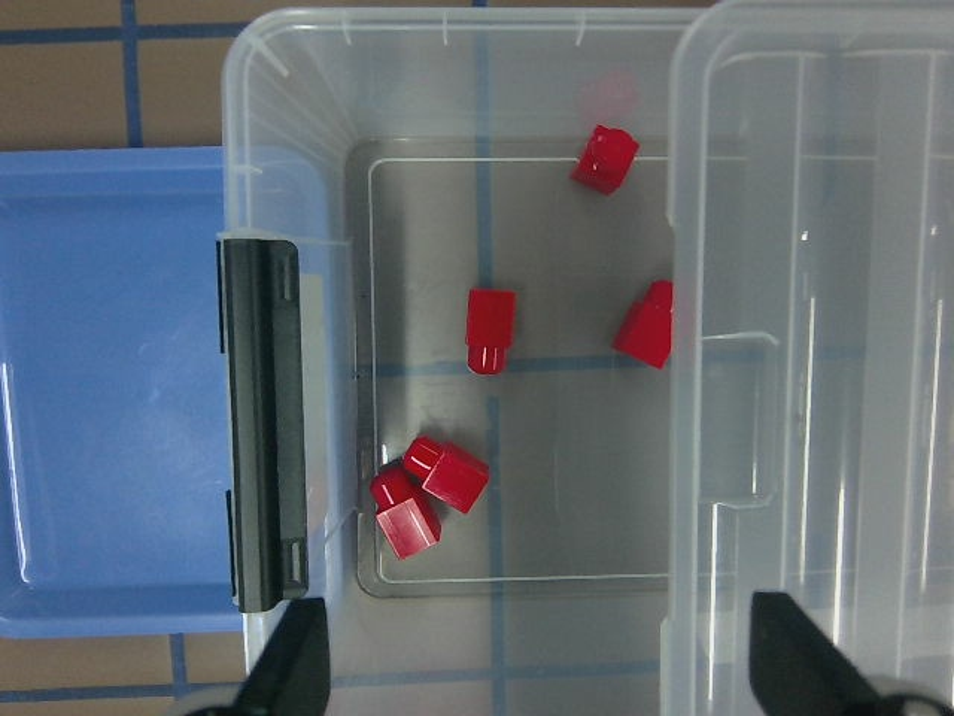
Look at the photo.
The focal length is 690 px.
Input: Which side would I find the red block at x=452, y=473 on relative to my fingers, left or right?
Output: left
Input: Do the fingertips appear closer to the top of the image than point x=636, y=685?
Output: yes
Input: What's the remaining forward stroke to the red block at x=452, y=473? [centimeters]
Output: 31.1
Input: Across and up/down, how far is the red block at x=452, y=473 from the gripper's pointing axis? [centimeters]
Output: 3.2 to the left, then 5.4 down
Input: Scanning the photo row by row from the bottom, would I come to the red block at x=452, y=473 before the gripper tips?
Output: no
